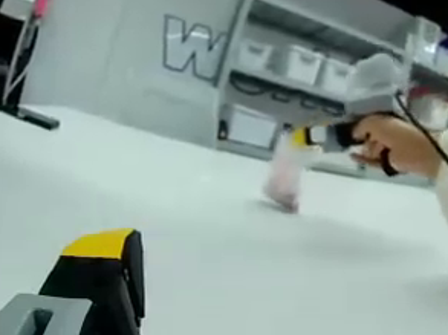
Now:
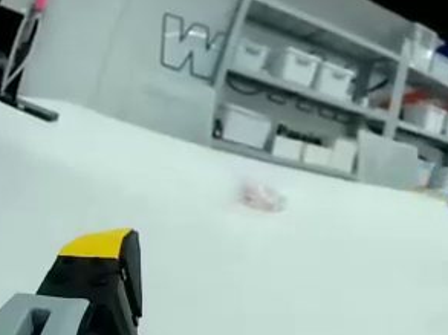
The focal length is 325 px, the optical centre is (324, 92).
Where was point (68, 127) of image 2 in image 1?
[69, 134]
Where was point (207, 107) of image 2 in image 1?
[211, 108]
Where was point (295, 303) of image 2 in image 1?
[309, 315]
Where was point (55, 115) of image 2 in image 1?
[56, 122]
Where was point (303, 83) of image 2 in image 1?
[307, 81]
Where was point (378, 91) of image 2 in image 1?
hidden
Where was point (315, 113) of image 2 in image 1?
[320, 111]
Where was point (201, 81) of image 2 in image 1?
[204, 82]
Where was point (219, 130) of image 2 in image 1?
[224, 131]
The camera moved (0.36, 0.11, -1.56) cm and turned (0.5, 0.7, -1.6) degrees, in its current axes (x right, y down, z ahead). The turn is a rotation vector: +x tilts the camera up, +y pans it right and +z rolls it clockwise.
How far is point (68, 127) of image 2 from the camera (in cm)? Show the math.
Match in image 1: (69, 134)
Lens distortion: too large to triangulate
Depth by eye ≈ 49.9 cm
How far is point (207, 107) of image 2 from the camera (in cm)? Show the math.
Match in image 1: (211, 108)
Lens distortion: too large to triangulate
Depth by eye ≈ 160.3 cm
